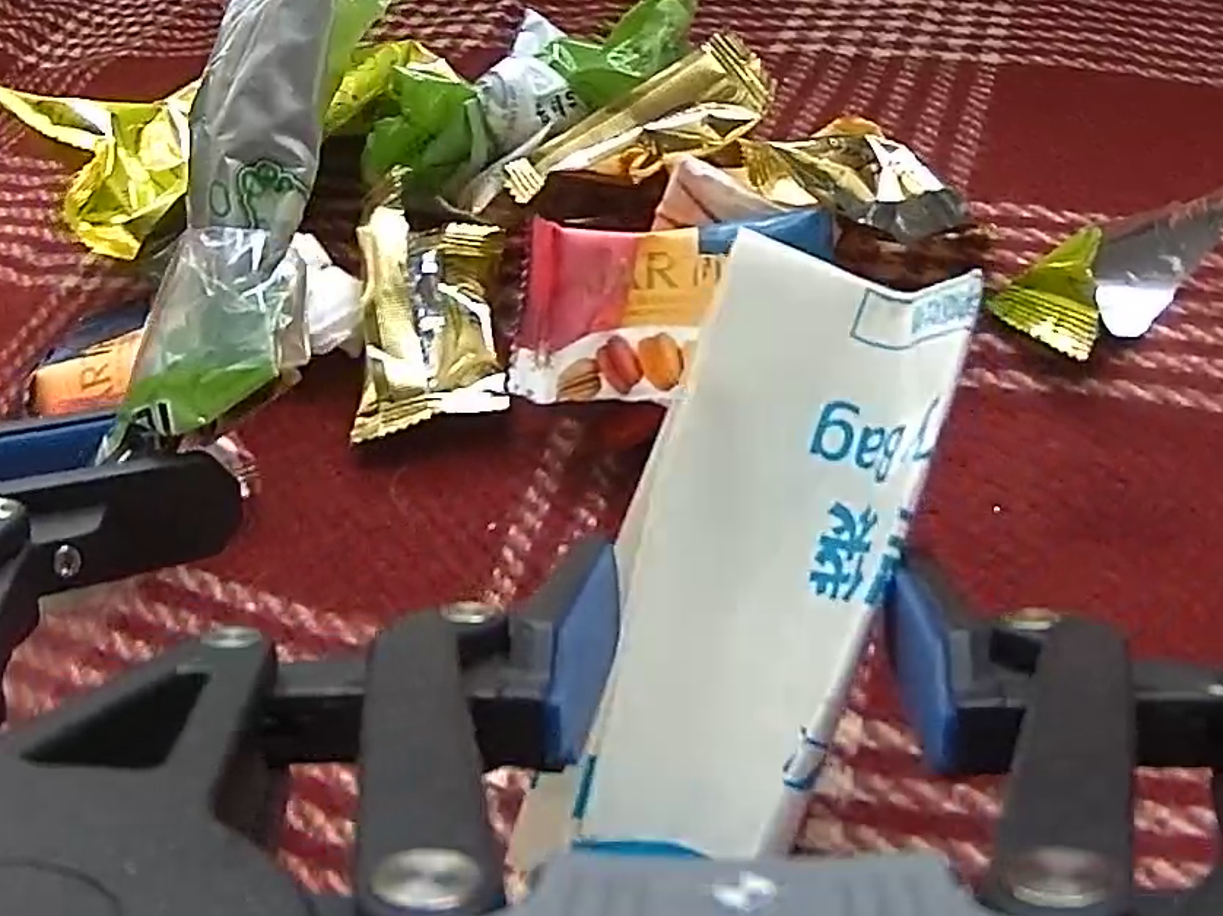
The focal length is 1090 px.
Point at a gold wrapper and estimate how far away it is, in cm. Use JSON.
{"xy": [432, 361], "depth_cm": 26.4}
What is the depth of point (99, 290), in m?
0.32
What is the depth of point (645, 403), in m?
0.24
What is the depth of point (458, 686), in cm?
8.2
